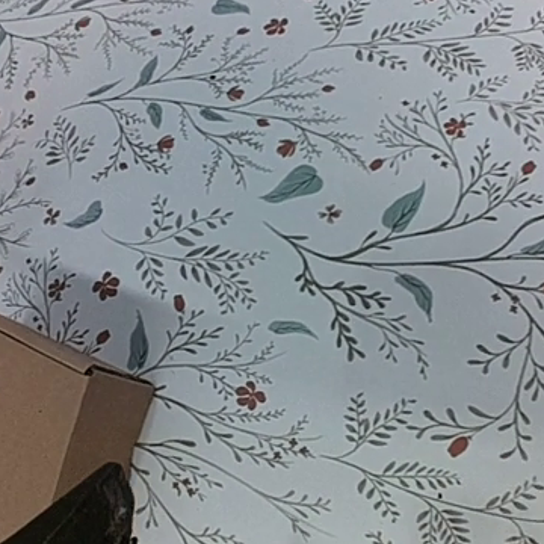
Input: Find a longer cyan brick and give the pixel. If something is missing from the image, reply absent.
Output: absent
